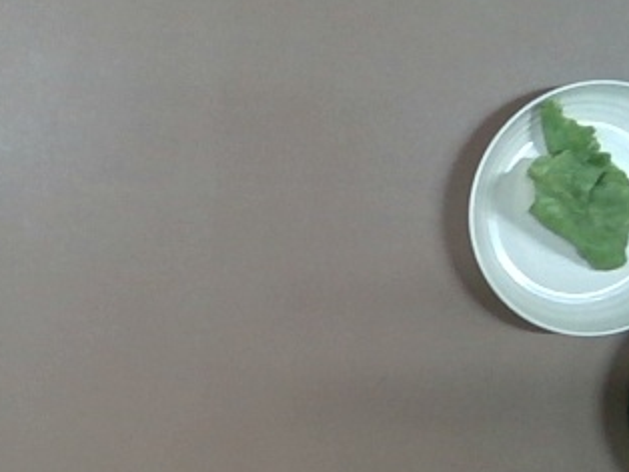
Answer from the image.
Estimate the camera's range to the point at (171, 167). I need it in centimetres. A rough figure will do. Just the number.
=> 60
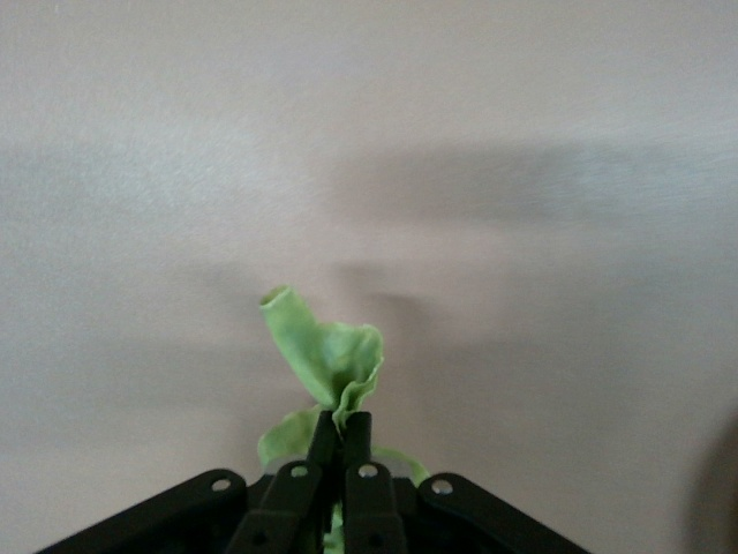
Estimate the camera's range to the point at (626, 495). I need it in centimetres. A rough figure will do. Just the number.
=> 23
